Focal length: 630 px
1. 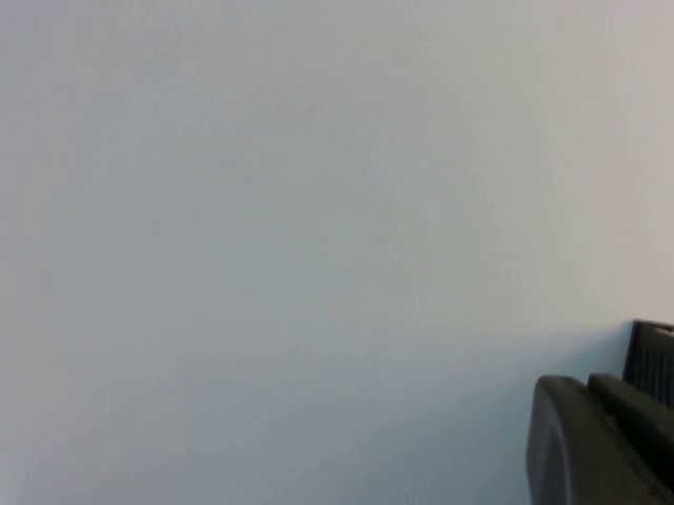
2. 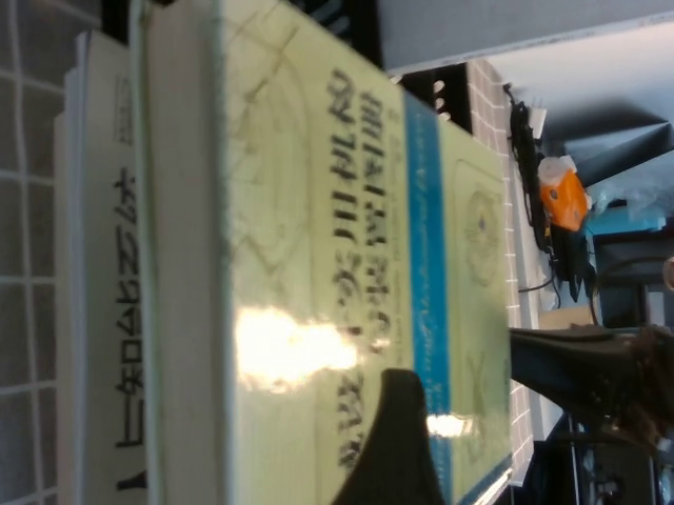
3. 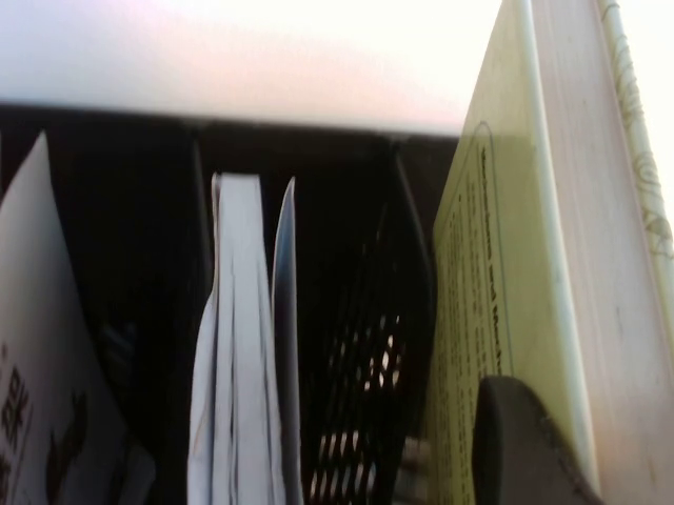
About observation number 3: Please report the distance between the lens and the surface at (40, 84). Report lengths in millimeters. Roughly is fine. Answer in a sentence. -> The camera is separated from the surface at (40, 84) by 230 mm.
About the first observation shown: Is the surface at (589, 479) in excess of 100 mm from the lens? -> No.
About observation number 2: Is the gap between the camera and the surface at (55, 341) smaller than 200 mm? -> No.
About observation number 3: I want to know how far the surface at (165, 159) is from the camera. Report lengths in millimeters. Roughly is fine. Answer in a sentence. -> Relative to the camera, the surface at (165, 159) sits at a depth of 250 mm.
